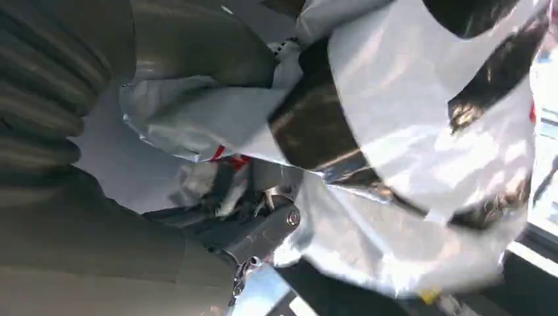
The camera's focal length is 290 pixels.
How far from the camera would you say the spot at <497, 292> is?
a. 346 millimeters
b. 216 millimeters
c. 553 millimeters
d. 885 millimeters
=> b.
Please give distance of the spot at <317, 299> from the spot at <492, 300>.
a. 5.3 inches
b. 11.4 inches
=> a.
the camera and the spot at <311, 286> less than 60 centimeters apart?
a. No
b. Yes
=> b.
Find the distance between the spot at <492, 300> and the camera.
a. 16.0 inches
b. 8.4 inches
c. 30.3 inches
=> b.
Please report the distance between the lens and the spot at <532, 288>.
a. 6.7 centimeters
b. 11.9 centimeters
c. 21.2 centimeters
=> c.
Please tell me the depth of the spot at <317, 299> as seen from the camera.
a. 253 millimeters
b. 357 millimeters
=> a.
